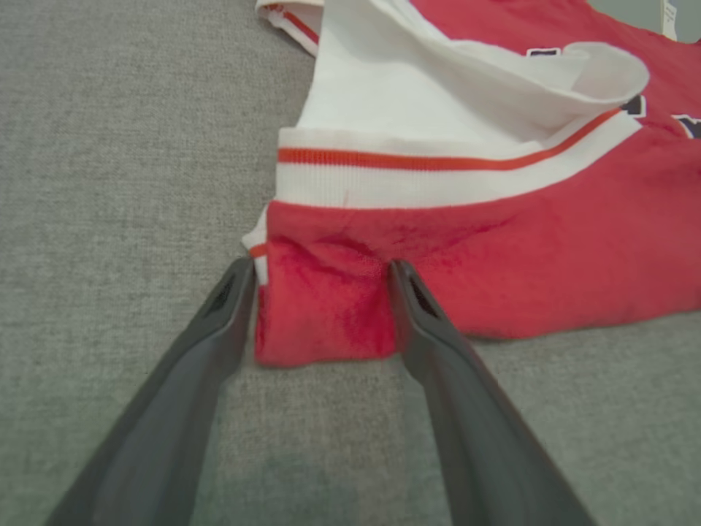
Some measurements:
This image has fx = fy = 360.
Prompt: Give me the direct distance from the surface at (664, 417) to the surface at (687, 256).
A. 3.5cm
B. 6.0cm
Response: B. 6.0cm

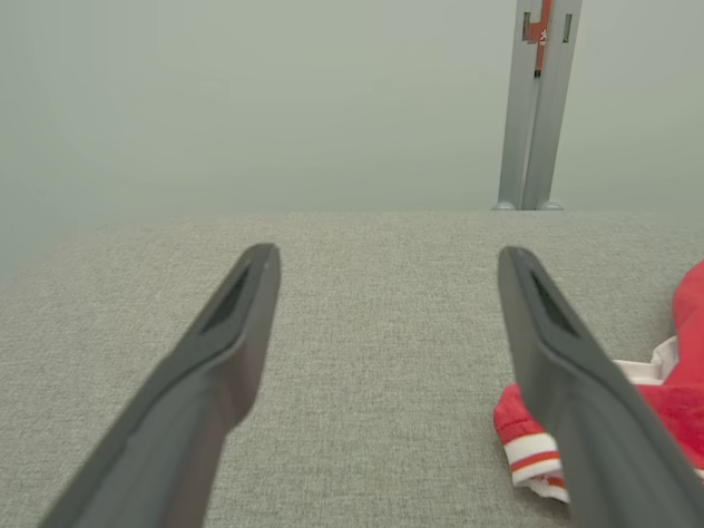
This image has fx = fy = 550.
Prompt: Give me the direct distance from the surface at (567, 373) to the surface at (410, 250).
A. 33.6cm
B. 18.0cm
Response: A. 33.6cm

